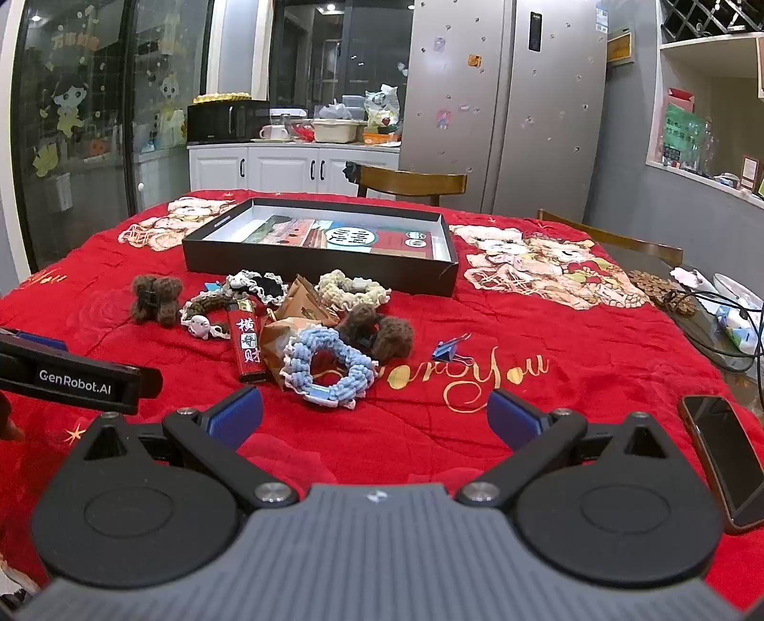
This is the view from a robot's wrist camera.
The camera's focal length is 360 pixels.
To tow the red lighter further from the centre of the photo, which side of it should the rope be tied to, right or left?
left

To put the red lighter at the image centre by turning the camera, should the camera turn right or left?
left

